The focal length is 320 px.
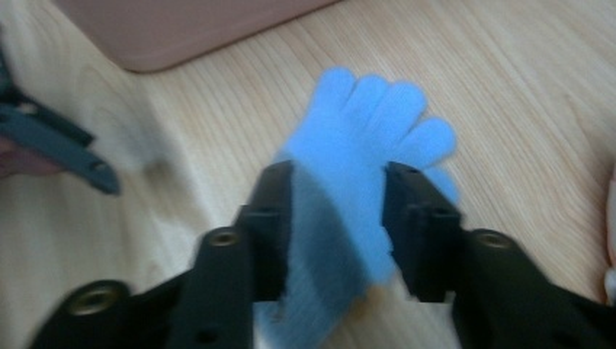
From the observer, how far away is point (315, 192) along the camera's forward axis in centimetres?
12.9

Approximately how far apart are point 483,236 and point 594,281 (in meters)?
0.11

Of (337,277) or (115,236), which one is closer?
(337,277)

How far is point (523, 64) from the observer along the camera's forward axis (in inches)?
6.98

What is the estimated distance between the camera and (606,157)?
0.16 m

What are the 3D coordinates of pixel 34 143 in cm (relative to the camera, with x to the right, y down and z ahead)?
(-8.4, -0.9, 9.6)

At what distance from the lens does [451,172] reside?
15.3 cm

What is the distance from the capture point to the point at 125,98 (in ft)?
0.54

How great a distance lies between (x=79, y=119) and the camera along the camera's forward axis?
6.33 inches

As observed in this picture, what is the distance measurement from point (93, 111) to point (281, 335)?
14.6cm

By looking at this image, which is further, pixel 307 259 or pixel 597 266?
pixel 597 266

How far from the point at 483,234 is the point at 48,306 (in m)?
0.16

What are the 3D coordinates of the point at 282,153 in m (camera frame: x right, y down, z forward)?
(-0.012, -0.010, 0.148)

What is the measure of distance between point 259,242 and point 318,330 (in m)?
0.05

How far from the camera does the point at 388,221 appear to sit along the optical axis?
9.6cm

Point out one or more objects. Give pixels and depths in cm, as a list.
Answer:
- light blue glove (363, 146): 14.7 cm
- pink bin (180, 28): 15.0 cm

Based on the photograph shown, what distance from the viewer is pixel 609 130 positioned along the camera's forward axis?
0.535 feet

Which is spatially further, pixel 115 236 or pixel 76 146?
pixel 115 236
